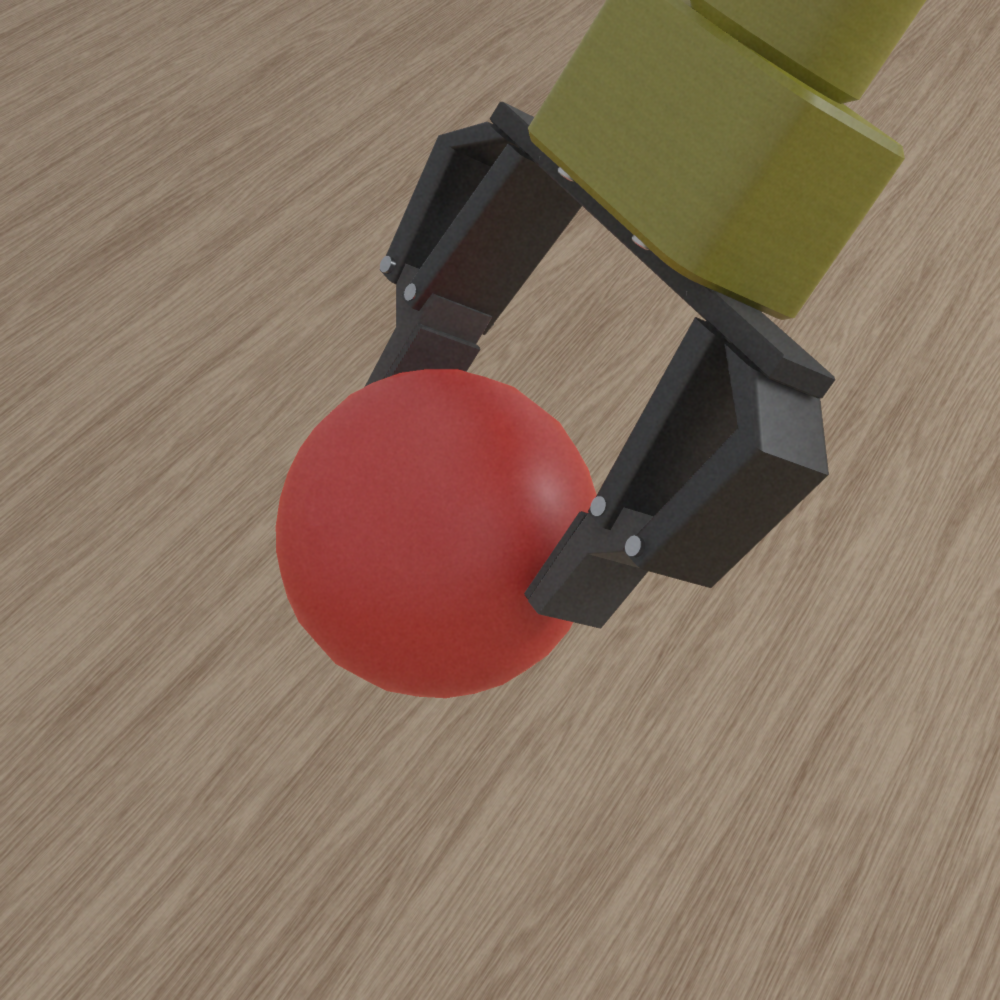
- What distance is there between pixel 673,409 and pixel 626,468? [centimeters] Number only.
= 1.7
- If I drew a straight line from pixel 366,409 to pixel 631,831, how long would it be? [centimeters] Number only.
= 44.0
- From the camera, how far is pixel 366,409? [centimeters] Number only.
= 43.0
